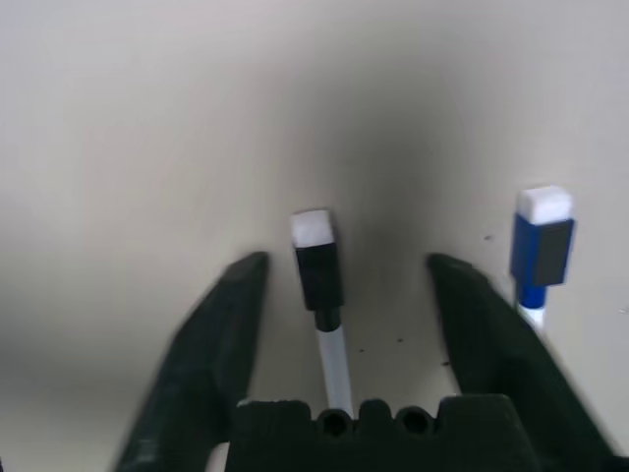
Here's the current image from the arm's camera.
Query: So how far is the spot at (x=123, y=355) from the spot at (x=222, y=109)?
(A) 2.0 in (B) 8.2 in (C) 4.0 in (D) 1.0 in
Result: (C)
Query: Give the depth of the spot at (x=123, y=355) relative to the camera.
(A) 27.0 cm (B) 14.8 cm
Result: (B)
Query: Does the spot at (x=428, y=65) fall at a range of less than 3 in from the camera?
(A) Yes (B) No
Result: (B)
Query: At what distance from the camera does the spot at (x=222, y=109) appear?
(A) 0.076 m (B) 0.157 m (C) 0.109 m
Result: (C)
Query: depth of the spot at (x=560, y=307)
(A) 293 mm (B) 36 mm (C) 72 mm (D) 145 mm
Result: (D)
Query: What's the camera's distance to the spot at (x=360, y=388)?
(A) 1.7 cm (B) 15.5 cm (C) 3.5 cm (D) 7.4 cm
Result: (B)
